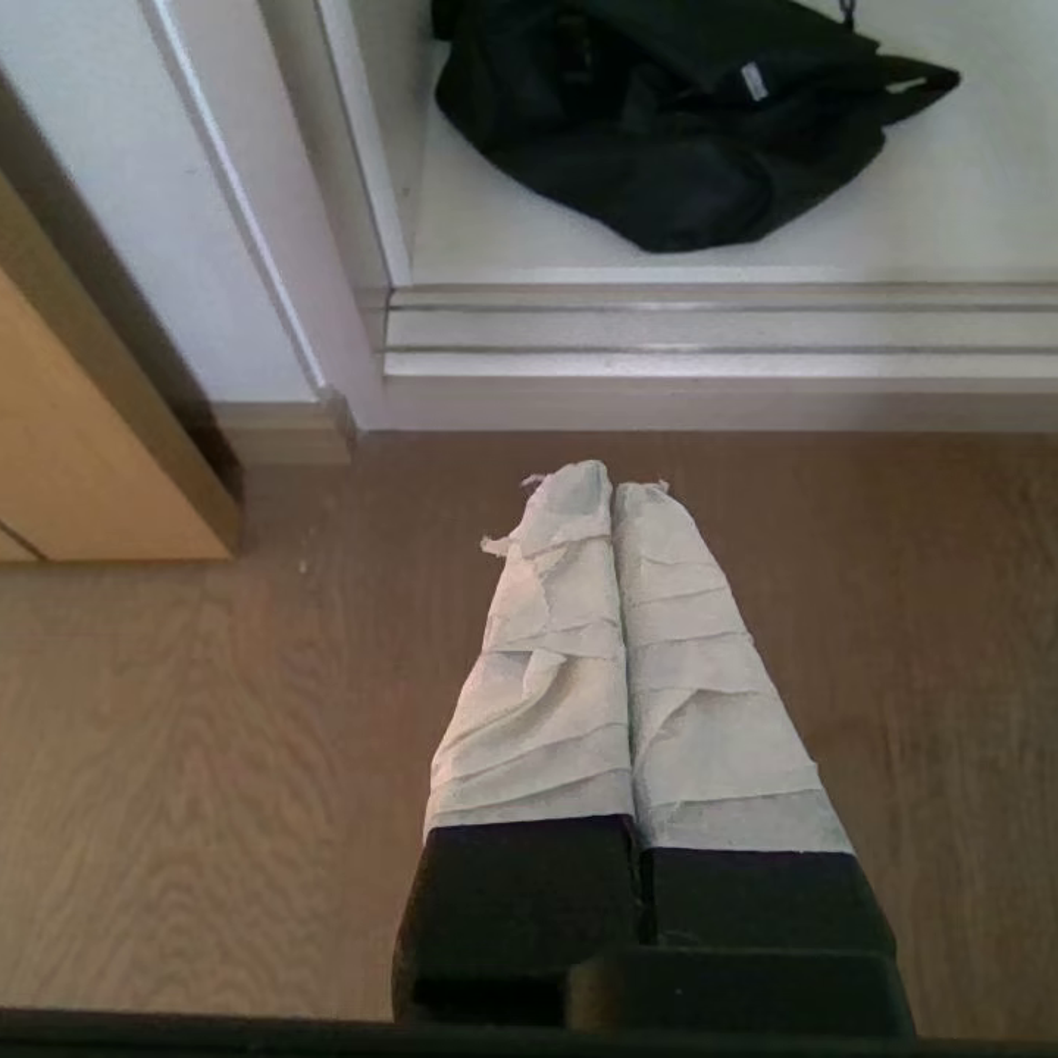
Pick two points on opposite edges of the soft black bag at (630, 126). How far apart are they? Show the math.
True size ≈ 34.8 cm
Opposite edges: (457, 126), (883, 126)
Apparent size = 883 - 457 = 426 px
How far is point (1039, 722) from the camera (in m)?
0.676
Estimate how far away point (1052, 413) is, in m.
0.752
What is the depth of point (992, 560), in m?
0.728
